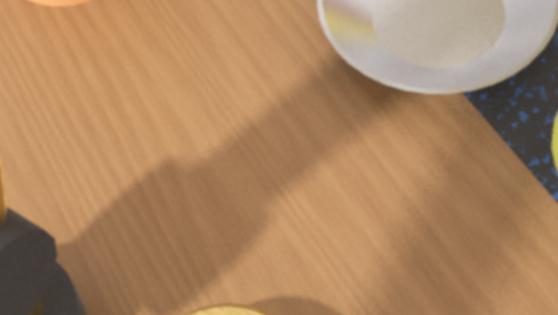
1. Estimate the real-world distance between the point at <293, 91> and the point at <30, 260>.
8.3 inches
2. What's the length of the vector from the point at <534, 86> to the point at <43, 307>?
11.6 inches
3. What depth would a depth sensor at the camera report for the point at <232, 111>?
28.7 inches
